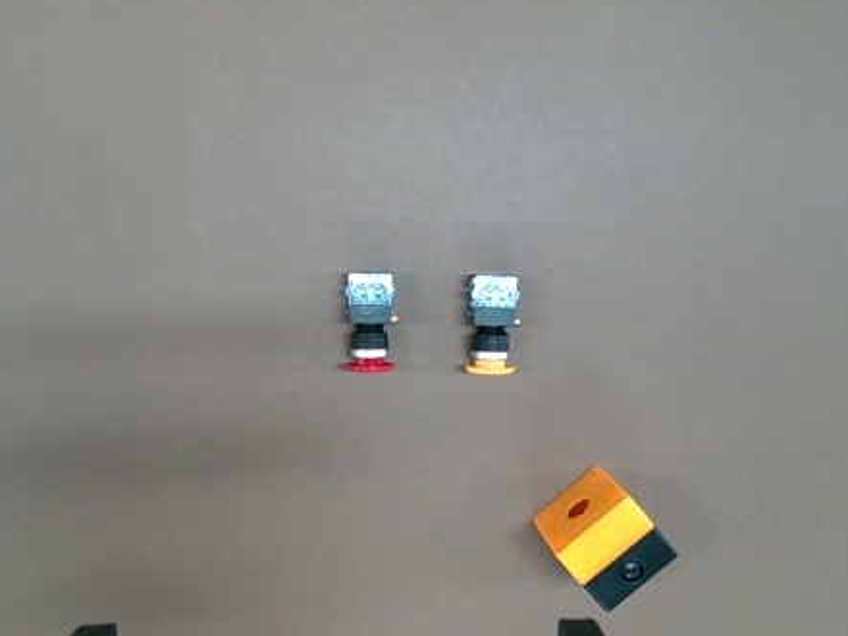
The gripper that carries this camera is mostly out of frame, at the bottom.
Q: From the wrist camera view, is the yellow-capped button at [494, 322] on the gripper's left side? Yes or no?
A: no
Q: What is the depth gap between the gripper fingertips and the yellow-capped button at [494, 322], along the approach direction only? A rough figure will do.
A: 0.41 m
